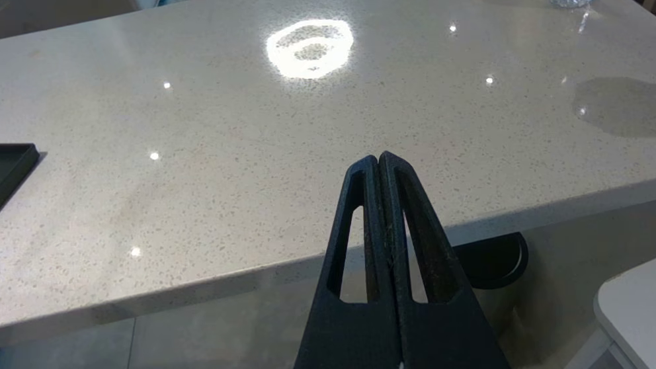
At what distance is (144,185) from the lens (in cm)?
44.2

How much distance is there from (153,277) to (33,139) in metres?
0.301

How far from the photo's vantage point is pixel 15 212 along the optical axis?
44.4 centimetres

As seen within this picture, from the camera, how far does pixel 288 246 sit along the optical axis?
36.4 centimetres

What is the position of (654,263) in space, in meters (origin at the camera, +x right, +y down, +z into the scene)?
(0.325, 0.079, 0.399)

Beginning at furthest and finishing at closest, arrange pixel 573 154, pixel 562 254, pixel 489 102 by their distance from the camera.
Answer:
pixel 562 254, pixel 489 102, pixel 573 154

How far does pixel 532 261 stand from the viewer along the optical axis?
0.884 metres

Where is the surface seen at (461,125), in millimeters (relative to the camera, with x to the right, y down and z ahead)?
(138, -61, 431)

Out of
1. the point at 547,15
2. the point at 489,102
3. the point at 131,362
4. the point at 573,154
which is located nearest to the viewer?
the point at 573,154

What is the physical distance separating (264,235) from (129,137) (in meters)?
0.237

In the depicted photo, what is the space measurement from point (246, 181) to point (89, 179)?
0.181 m

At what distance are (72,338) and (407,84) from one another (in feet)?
4.037

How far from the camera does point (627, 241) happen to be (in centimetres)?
59.6

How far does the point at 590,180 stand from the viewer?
14.25 inches

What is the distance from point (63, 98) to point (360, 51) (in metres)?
0.406

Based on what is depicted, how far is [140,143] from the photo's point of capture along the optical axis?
487 mm

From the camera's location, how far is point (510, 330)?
1040mm

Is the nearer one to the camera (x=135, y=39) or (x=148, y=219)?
(x=148, y=219)

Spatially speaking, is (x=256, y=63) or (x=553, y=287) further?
(x=553, y=287)

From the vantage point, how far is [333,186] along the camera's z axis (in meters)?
0.402

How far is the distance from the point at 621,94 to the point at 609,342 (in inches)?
9.99

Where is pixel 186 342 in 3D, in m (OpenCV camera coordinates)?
(-0.390, 0.434, 1.151)

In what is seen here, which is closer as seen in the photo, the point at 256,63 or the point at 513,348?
the point at 256,63
